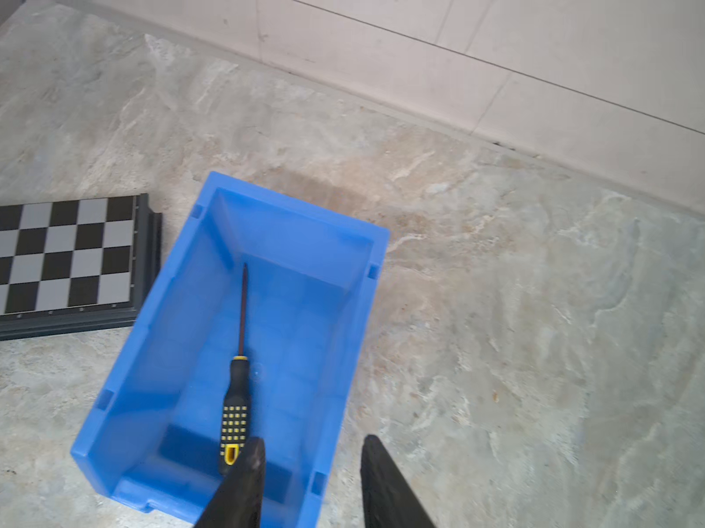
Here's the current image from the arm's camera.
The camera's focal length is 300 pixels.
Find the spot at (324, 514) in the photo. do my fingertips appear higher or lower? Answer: In the photo, the fingertips appear higher than the spot at (324, 514).
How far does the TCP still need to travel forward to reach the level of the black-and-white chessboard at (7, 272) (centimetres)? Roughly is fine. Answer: 19cm or so.
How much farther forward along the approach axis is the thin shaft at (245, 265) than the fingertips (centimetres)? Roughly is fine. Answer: Roughly 23cm ahead of the tips.
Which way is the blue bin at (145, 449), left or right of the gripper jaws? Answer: Left, no doubt.
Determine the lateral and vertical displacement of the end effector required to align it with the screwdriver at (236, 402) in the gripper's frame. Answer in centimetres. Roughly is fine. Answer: Move 7cm to the left and 13cm down.
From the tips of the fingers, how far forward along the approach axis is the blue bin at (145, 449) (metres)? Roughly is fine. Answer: It's 0.10m.
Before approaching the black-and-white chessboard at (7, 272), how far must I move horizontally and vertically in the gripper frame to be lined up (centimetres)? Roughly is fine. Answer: Move 30cm to the left and 4cm down.
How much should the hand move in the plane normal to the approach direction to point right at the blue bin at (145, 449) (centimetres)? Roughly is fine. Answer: The alignment correction needed for the blue bin at (145, 449) in the tool frame is 14cm to the left and 15cm down.
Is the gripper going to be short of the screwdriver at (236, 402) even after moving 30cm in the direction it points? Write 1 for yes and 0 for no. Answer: 0
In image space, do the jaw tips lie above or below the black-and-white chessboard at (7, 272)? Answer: The jaw tips appear below the black-and-white chessboard at (7, 272) in the shot.
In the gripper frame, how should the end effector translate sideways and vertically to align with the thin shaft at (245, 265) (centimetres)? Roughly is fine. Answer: Move the gripper 8cm to the left and 5cm down.
